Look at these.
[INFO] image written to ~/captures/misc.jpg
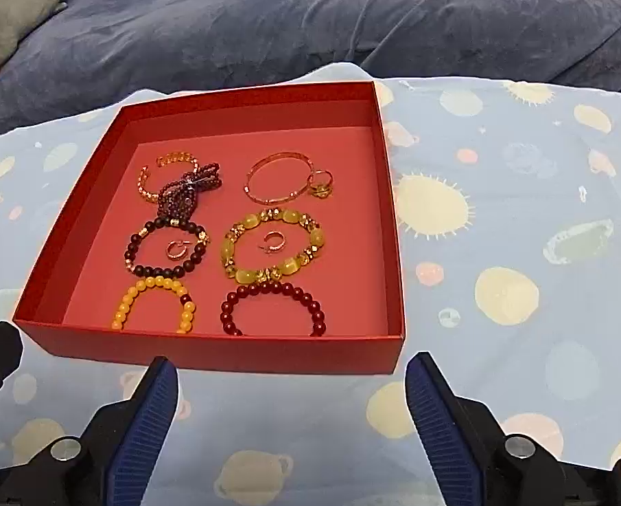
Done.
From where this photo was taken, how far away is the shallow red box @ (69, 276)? The depth of the shallow red box @ (69, 276) is 29.0 cm.
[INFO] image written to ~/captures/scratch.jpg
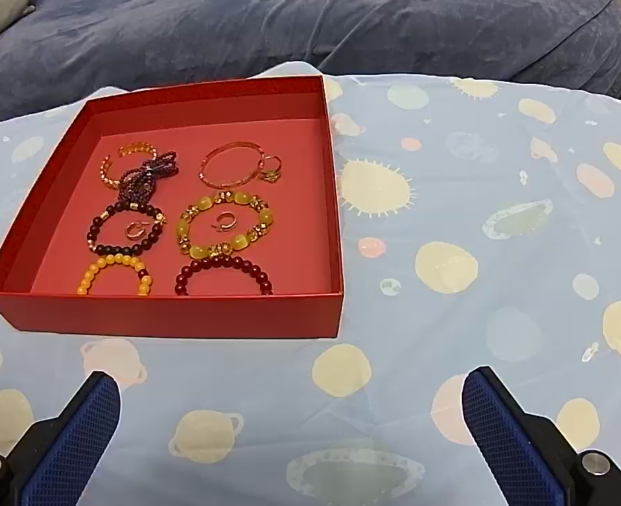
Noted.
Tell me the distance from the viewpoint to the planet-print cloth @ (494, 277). The range from the camera to the planet-print cloth @ (494, 277) is 28.6 cm.
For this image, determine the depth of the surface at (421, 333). Looking through the camera, the surface at (421, 333) is about 26.1 cm away.
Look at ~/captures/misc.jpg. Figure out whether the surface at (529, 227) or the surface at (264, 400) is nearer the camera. From the camera's viewpoint, the closer of the surface at (264, 400) and the surface at (529, 227) is the surface at (264, 400).
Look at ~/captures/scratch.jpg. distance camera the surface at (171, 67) Measured from the camera, the surface at (171, 67) is 80.0 cm away.
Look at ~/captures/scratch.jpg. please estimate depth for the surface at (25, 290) Looking through the camera, the surface at (25, 290) is about 27.6 cm away.
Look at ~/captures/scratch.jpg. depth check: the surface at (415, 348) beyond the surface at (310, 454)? yes
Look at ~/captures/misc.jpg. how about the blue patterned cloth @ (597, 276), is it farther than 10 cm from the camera yes
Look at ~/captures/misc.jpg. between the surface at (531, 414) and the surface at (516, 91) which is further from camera Of the surface at (531, 414) and the surface at (516, 91), the one with the larger depth is the surface at (516, 91).
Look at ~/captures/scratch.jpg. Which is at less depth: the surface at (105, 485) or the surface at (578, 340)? Comparing how far the surface at (105, 485) and the surface at (578, 340) are from the camera, the nearer is the surface at (105, 485).
